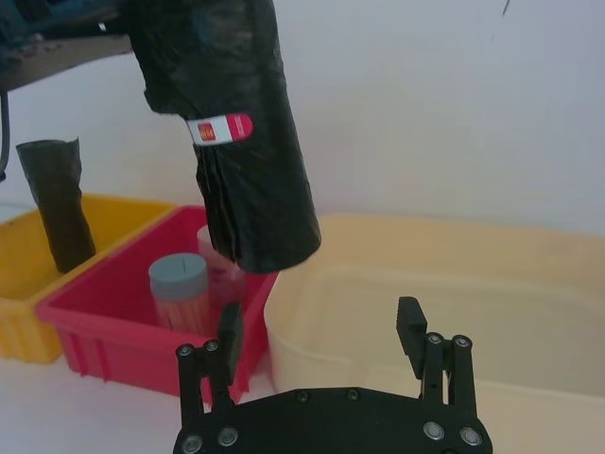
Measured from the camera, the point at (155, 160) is 22.3 inches away.
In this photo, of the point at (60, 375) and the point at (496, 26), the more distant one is the point at (496, 26).
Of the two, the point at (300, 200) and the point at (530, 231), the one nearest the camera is the point at (300, 200).
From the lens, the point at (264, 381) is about 12.7 inches away.
